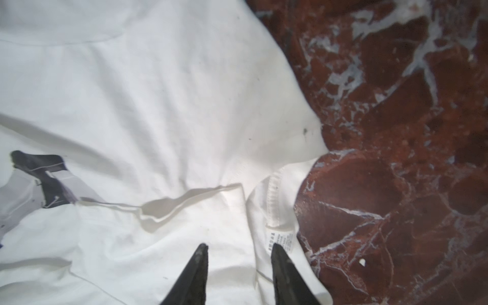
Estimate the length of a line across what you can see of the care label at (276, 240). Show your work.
Actual size ≈ 2.4 cm
Endpoints: (266, 239), (292, 243)
Size in pixels = √((292 − 266)² + (243 − 239)²) = 26 px
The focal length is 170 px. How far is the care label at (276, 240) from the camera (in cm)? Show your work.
Distance from the camera = focal length × actual size / size in pixels = 170 × 2.4 / 26 = 15.7 cm
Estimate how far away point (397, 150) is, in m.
0.141
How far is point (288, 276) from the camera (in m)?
0.069
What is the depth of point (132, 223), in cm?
18.0
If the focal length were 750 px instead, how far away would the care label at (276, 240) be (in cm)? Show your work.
Distance from the camera = focal length × actual size / size in pixels = 750 × 2.4 / 26 = 69.2 cm
